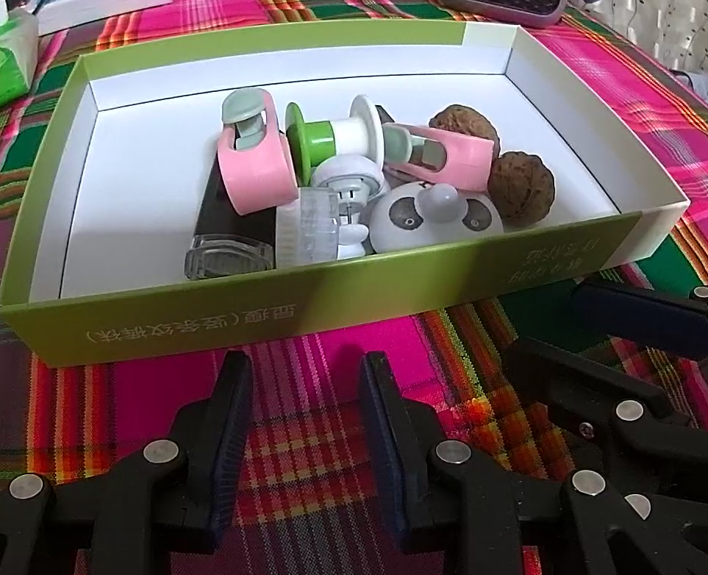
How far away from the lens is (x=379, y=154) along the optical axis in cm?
15.5

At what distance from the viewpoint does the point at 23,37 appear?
0.187 metres

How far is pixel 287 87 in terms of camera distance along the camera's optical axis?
21.3 cm

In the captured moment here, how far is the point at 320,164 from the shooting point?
15.0 centimetres

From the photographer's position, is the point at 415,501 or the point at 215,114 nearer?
the point at 415,501

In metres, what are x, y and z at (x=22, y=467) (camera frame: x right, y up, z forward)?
(-0.095, -0.056, 0.099)

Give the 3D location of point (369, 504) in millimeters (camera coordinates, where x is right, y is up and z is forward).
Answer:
(5, -58, 110)

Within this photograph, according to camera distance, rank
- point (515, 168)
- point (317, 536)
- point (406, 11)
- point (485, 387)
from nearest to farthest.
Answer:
point (317, 536), point (485, 387), point (515, 168), point (406, 11)

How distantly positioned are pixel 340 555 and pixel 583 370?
0.078 meters

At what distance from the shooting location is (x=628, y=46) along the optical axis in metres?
0.344

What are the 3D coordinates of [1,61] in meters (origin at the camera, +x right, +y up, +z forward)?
(-0.199, 0.126, 0.175)

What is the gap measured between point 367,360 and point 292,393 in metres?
0.026

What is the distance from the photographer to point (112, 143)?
0.180 m

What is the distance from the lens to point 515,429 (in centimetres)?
12.6

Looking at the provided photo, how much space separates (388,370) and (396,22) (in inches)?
7.05

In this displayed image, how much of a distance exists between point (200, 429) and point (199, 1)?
347 mm

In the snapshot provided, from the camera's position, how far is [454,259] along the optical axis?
0.122 meters

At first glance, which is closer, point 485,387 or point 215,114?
point 485,387

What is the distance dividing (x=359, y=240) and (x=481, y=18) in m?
0.279

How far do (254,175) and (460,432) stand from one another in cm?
9.2

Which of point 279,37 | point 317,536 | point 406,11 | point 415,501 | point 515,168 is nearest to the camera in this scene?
point 415,501

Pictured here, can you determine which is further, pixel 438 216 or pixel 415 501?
pixel 438 216

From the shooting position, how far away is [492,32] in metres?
0.218
